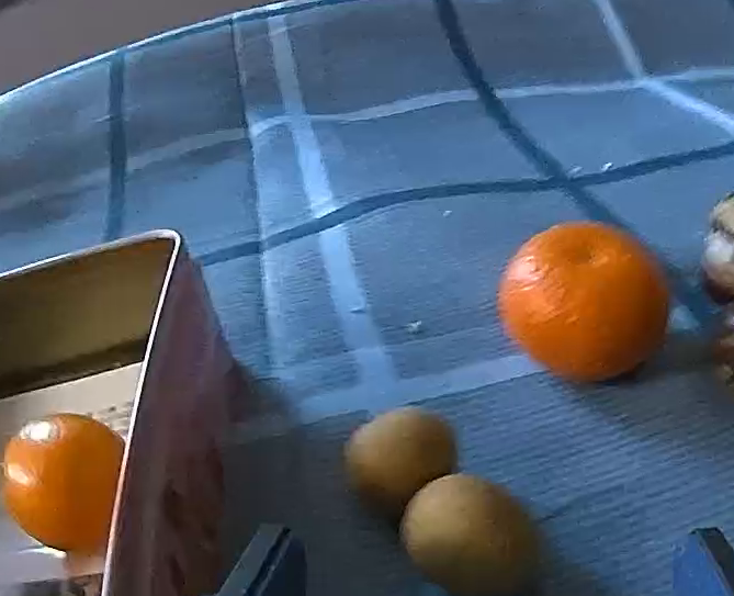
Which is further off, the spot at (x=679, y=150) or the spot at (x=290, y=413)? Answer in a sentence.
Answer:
Between the spot at (x=290, y=413) and the spot at (x=679, y=150), the one that lies farther from the camera is the spot at (x=679, y=150).
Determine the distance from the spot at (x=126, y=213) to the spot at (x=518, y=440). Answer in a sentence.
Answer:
The real-world distance between the spot at (x=126, y=213) and the spot at (x=518, y=440) is approximately 239 millimetres.
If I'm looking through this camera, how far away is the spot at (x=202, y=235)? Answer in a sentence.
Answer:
The range from the camera to the spot at (x=202, y=235) is 293 millimetres.
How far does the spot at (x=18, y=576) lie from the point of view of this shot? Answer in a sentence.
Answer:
From the viewpoint of this photo, the spot at (x=18, y=576) is 157 millimetres away.
